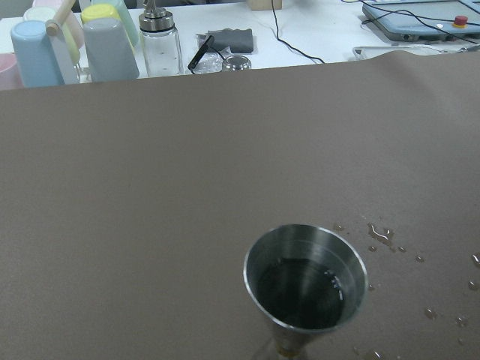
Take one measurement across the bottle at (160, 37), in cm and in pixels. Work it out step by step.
Actual size ≈ 5.6 cm
Edge pixels: (141, 41), (178, 35)
Apparent size = sqrt((178 - 141)^2 + (41 - 35)^2) = 37 px
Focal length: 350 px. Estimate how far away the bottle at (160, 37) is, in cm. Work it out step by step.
Depth = focal length * actual size / apparent size = 350 * 5.6 / 37 = 53.0 cm
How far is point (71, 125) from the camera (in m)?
0.410
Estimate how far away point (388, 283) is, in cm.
25.7
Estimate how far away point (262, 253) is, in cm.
14.7
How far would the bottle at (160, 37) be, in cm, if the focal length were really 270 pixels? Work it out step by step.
Depth = focal length * actual size / apparent size = 270 * 5.6 / 37 = 40.9 cm
